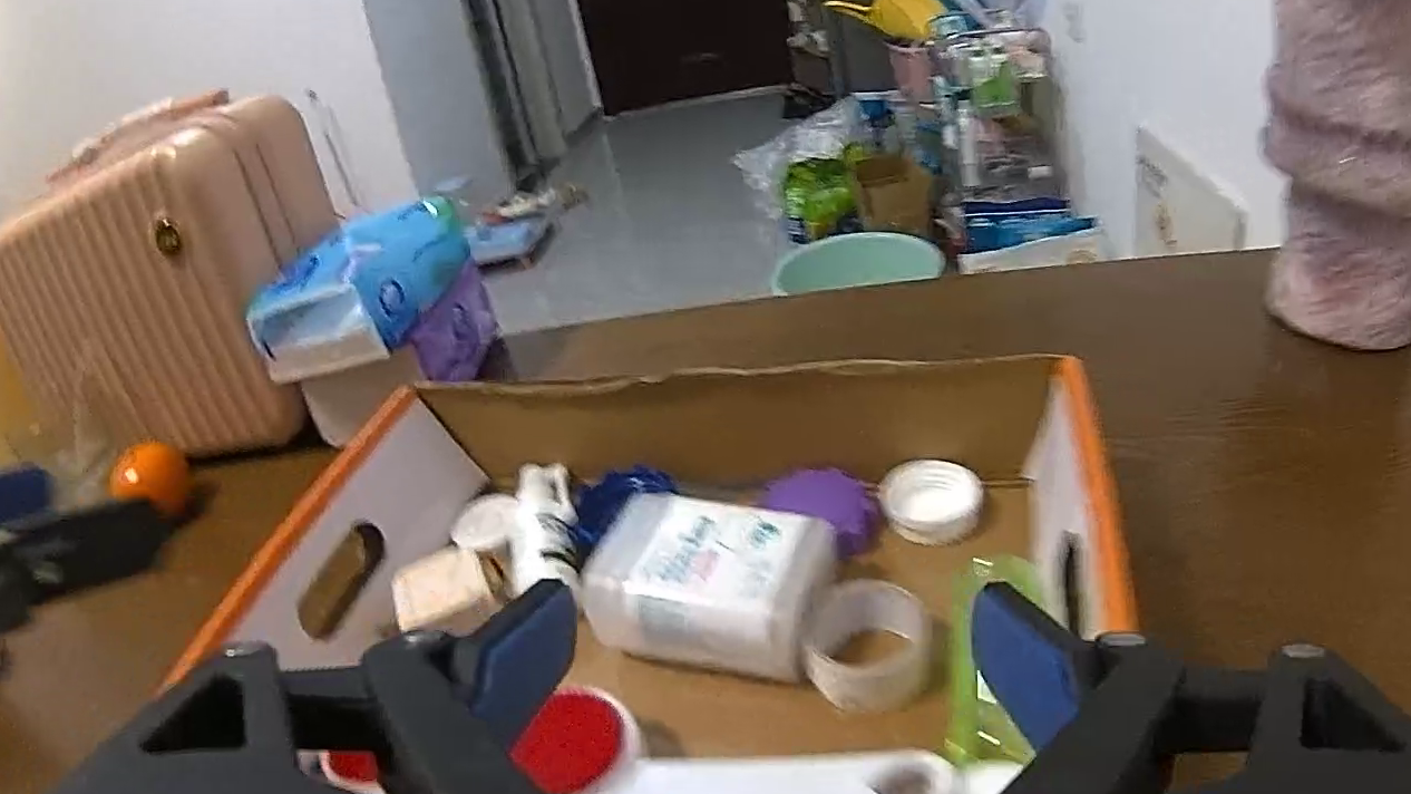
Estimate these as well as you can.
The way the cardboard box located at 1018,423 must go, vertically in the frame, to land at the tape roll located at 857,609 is down.
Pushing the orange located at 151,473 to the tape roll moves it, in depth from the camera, closer
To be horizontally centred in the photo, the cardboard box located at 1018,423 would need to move left.
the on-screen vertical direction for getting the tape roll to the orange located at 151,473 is up
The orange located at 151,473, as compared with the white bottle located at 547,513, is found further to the left in the image.
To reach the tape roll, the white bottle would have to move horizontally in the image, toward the right.
